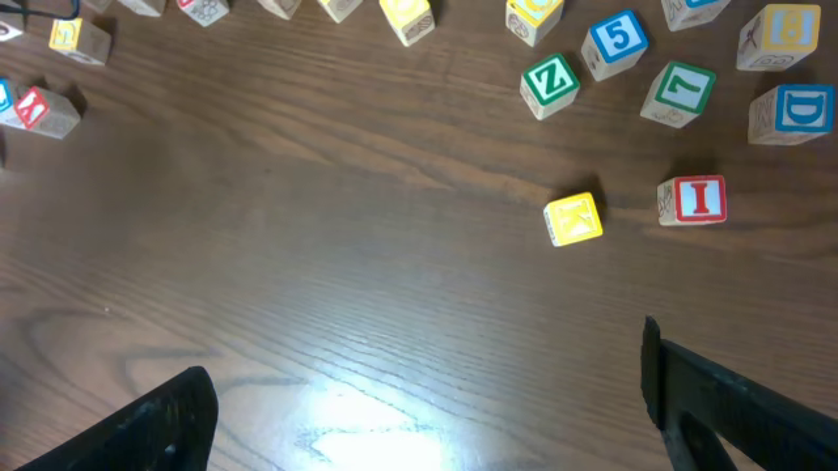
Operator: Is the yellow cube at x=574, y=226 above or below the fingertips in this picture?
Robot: above
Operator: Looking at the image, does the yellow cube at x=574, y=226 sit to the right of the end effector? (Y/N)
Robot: Y
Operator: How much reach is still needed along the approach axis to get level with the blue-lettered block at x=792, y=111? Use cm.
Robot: ~20.3 cm
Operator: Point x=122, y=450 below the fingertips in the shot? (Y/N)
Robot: Y
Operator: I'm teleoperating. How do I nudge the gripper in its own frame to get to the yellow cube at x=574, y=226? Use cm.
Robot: right by 10.6 cm; down by 4.4 cm; forward by 19.2 cm
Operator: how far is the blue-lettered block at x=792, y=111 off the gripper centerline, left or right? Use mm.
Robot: right by 236 mm
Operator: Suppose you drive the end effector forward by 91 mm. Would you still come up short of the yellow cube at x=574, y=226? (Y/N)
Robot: Y
